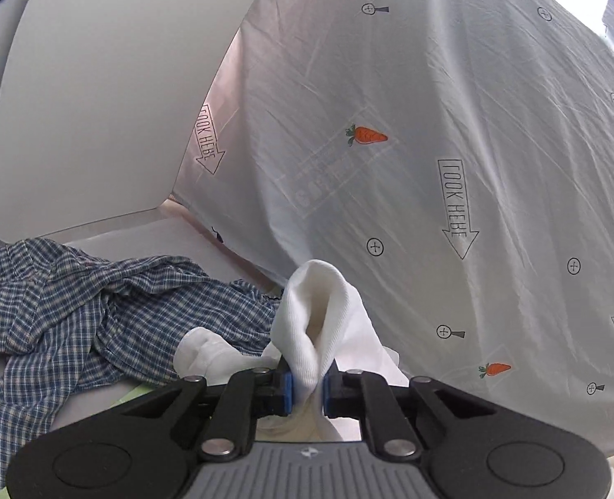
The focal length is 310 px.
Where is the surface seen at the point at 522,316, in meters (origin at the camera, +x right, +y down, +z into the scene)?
(0.365, 0.102, 0.424)

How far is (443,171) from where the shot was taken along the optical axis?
1.363 feet

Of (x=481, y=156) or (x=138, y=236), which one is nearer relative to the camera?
(x=481, y=156)

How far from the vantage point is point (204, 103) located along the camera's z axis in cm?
53.8

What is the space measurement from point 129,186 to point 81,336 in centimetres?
33.5

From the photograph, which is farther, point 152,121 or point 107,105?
point 152,121

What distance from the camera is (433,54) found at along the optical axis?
38.7 centimetres

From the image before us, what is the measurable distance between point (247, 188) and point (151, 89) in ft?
0.819

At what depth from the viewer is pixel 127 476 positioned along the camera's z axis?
4.0cm

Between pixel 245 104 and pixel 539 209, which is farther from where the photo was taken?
pixel 245 104

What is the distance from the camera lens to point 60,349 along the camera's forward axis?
216 millimetres

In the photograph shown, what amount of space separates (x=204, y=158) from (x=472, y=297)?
1.789ft

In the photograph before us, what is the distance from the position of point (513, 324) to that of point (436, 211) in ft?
0.788

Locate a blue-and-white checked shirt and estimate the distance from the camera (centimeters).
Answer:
(82, 306), 25.8 centimeters

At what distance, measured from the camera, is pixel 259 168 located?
519 mm

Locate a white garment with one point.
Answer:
(317, 314)

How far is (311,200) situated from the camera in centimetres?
52.0

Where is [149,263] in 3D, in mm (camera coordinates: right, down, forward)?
(-175, 12, 315)

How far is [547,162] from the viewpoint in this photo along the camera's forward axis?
36.3cm
